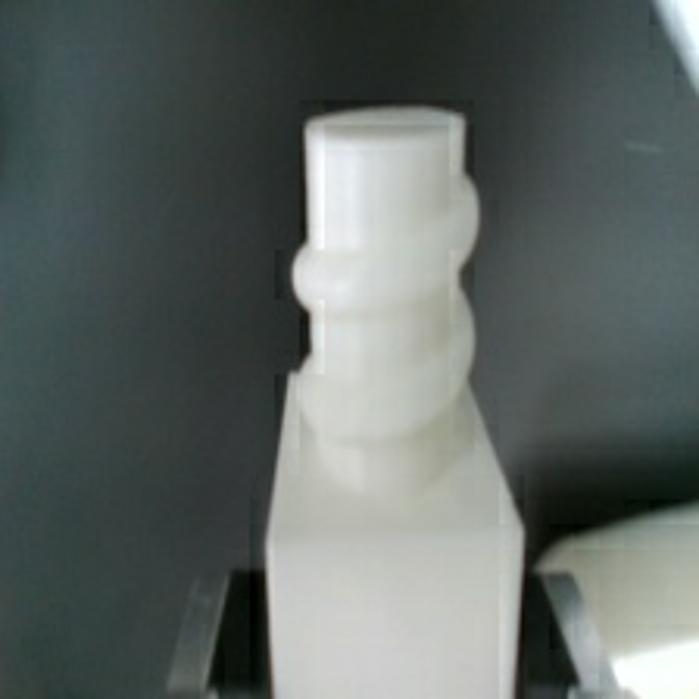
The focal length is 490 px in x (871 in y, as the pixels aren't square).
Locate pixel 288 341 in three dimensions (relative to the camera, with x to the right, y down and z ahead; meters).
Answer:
(-0.018, 0.000, 0.135)

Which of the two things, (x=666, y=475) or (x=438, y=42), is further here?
(x=666, y=475)

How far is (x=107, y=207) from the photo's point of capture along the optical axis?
12.8 cm

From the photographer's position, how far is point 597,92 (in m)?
0.118

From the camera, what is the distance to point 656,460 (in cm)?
13.9

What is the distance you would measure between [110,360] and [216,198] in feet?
0.136

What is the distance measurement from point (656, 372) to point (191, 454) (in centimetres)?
12.9

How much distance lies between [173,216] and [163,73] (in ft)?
0.066

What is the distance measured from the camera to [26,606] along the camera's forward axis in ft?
0.514

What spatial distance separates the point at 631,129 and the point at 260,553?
0.119 meters

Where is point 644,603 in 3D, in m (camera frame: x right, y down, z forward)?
(0.081, 0.041, 0.137)

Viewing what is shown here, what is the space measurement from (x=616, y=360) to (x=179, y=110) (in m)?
0.119

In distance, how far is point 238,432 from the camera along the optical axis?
141 mm

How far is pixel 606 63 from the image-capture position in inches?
4.61

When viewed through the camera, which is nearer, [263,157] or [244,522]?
[263,157]

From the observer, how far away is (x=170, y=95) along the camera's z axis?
0.122 m

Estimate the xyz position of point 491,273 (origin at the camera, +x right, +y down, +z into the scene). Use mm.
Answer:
(36, -10, 129)

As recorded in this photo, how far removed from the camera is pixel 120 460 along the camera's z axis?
0.144m

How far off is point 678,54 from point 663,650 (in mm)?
87

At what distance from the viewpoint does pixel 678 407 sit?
0.135m

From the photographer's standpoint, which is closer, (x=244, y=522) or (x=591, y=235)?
(x=591, y=235)
